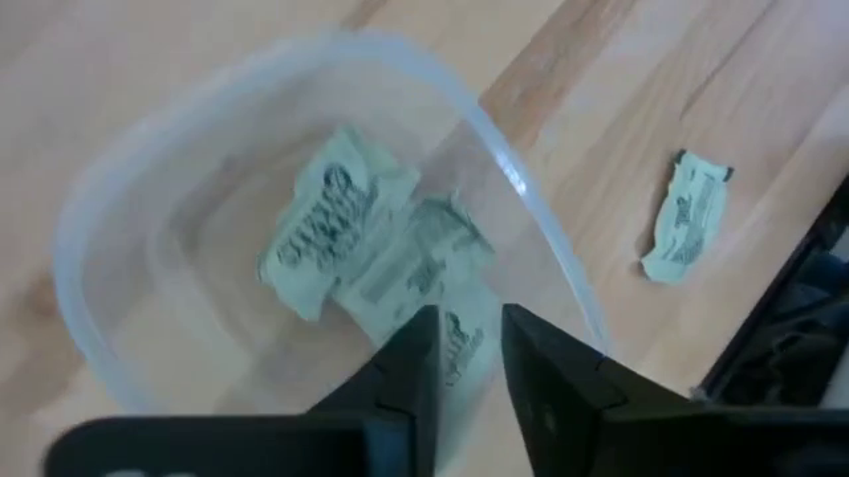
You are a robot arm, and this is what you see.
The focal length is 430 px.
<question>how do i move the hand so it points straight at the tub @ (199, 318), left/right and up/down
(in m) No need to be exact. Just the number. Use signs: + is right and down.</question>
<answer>(-0.08, +0.01)</answer>
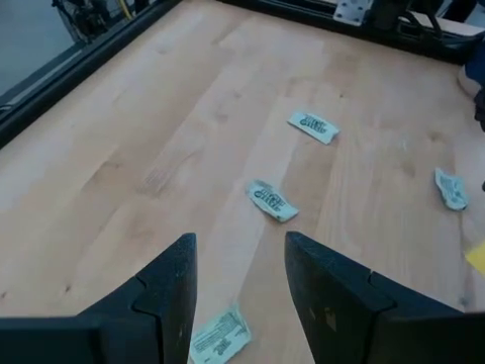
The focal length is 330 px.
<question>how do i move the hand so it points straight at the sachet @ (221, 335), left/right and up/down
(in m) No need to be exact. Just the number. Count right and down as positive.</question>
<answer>(+0.00, +0.14)</answer>
